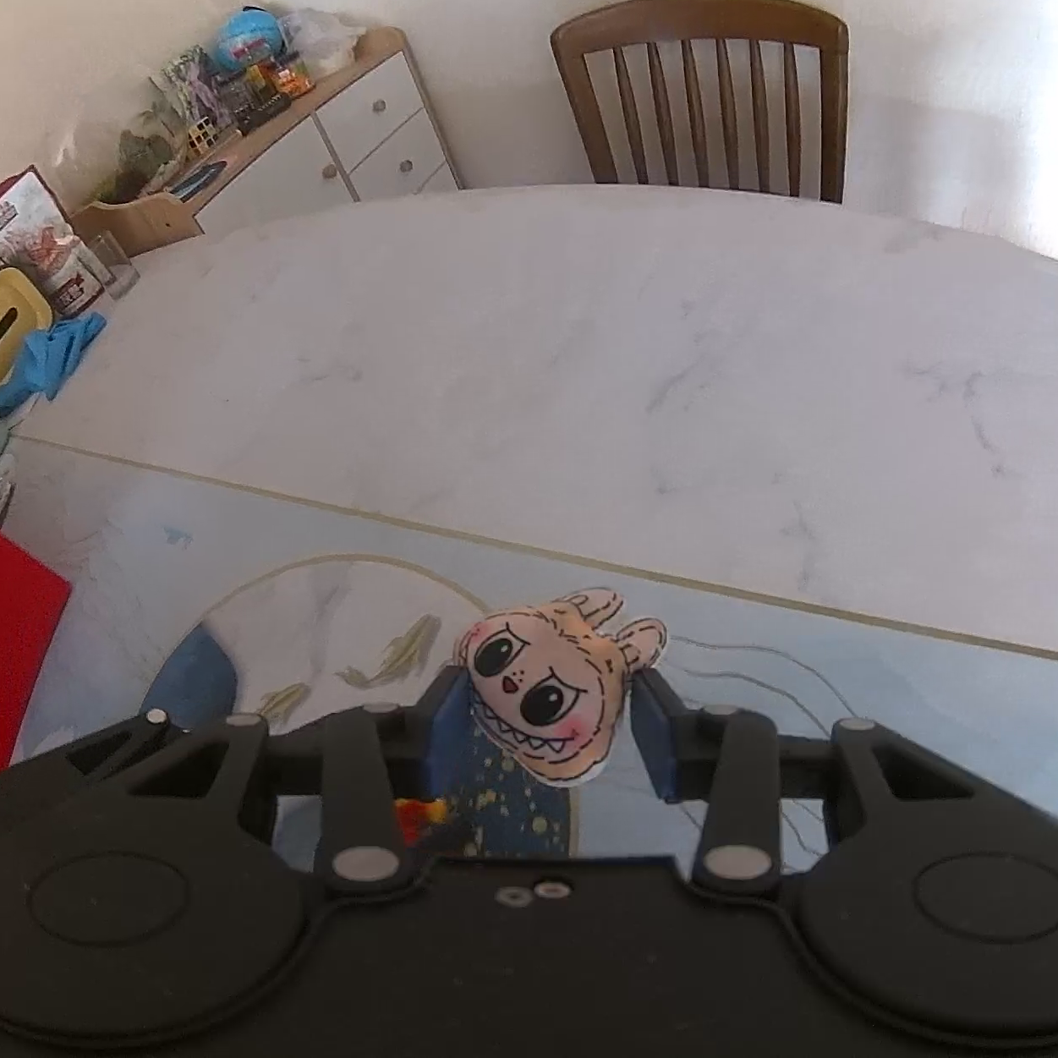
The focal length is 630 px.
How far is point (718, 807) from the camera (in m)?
0.069
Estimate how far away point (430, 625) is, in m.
0.265
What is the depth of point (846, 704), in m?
0.205
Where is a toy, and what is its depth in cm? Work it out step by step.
Location: (546, 674)
Edges: (468, 631), (622, 708)
Apparent span = √((622 - 468)² + (708 - 631)²) = 172 px
Physical span ≈ 4.0 cm
Distance = focal length × physical span / apparent span = 630 × 4.0 / 172 = 14.7 cm
